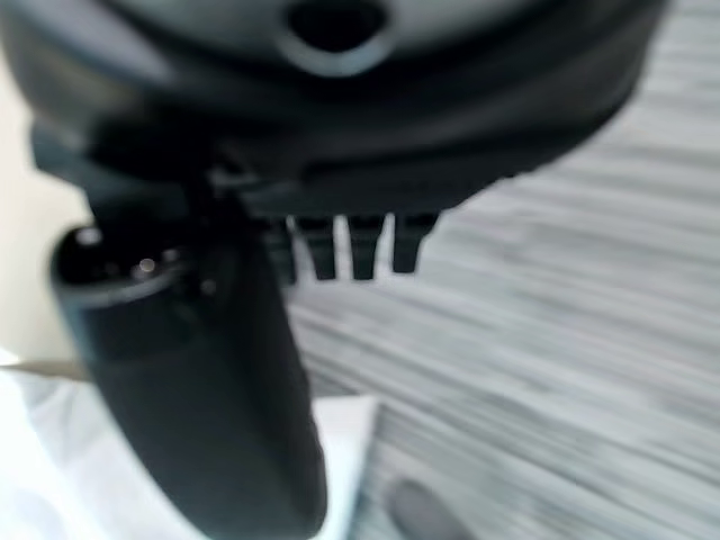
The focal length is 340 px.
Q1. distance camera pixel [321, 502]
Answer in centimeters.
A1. About 9.8 cm.

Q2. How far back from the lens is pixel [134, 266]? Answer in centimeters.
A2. About 6.5 cm.

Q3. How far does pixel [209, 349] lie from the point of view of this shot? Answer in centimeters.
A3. About 6.5 cm.

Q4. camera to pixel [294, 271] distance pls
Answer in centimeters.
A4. About 13.0 cm.

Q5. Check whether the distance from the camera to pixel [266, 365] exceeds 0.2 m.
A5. Nope.

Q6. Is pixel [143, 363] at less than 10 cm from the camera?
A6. Yep.

